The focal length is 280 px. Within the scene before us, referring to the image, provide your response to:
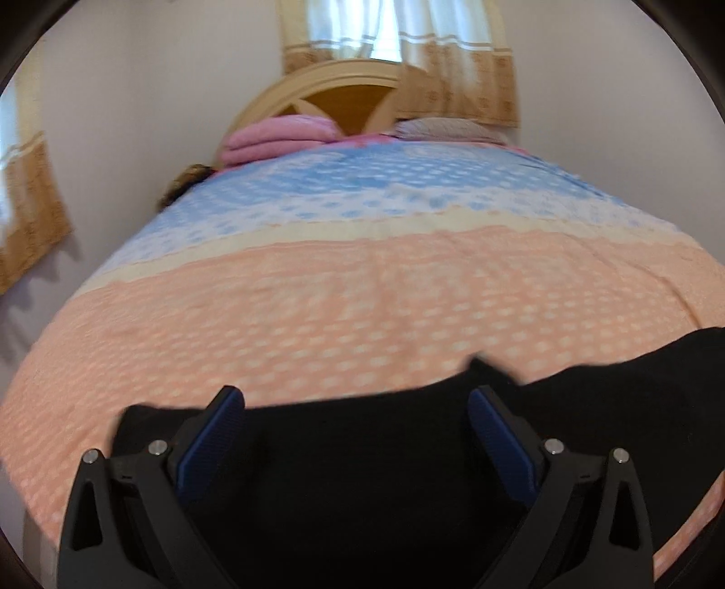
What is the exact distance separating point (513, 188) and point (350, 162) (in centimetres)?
50.2

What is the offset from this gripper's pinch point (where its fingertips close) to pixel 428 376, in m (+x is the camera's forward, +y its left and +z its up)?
(0.045, -0.049, -0.009)

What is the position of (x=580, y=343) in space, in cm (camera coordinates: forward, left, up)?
(15.8, -17.1, -2.5)

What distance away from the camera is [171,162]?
146.6cm

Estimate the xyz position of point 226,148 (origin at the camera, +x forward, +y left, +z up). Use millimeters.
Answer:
(1129, 649, 818)

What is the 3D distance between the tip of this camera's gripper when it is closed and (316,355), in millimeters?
84

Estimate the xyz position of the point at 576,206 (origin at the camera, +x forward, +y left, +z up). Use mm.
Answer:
(415, -466, 217)

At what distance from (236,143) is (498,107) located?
1583 mm

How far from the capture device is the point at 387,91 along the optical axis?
1248mm

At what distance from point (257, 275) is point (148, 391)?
0.582ft

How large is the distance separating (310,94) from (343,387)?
5.662ft

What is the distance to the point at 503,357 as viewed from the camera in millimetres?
169

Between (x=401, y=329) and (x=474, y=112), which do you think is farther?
(x=474, y=112)

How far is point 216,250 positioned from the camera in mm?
377

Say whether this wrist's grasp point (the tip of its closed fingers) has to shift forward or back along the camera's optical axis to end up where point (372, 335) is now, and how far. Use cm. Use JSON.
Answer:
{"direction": "forward", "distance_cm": 8.9}

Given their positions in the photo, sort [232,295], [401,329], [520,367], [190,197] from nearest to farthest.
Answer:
[520,367] < [401,329] < [232,295] < [190,197]

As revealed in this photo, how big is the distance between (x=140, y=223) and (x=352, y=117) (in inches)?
58.91

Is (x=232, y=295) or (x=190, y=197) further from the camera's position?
(x=190, y=197)

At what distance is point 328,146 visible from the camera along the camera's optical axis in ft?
3.603

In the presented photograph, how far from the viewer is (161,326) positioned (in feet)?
0.836

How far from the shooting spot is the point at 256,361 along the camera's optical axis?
0.682 ft

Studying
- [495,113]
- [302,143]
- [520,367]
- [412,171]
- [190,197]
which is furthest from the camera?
[495,113]

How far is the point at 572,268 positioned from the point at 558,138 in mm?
1985

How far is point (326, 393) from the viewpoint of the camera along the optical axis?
18.0 cm

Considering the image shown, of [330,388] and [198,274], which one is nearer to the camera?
[330,388]

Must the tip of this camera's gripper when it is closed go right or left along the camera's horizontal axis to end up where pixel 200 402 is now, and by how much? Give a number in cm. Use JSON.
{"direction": "left", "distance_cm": 11.5}

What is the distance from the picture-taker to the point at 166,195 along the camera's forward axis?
1.290 meters
